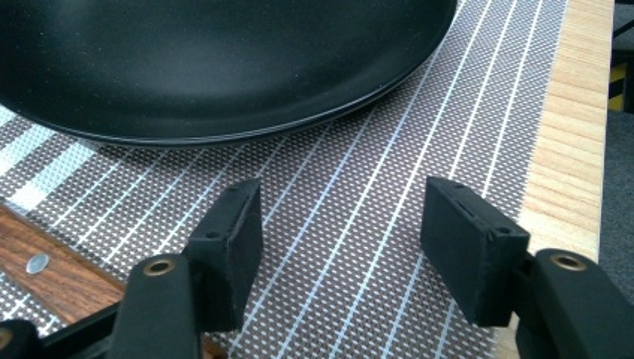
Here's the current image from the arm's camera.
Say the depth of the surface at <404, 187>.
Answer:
Roughly 12.3 centimeters from the viewpoint.
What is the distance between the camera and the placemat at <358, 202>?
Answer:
About 12.0 centimeters from the camera.
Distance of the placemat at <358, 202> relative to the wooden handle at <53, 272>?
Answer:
roughly 10.2 centimeters
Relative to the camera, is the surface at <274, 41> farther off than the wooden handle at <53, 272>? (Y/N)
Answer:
Y.
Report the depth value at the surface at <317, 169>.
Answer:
Its depth is about 12.7 centimeters.
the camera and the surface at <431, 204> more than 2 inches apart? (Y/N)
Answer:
Y.
